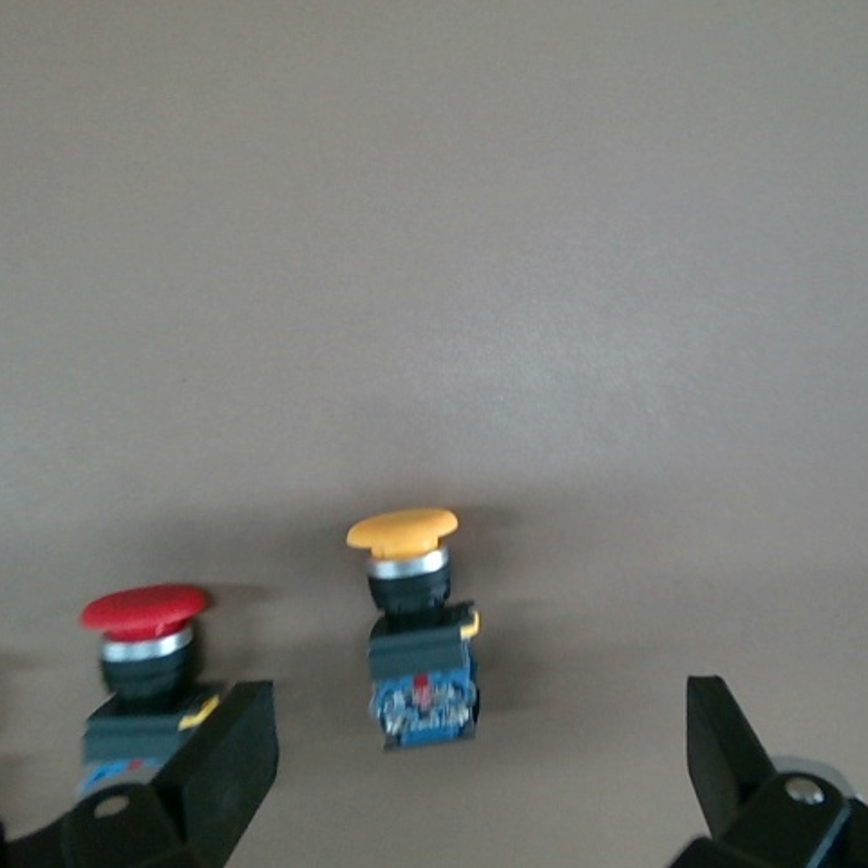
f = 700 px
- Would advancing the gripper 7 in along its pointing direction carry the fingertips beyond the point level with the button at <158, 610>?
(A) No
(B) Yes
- (B)
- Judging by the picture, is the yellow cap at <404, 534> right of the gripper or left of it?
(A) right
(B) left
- (B)
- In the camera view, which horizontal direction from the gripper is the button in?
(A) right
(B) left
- (B)
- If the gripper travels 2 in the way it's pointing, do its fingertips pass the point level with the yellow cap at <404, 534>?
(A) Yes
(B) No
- (B)
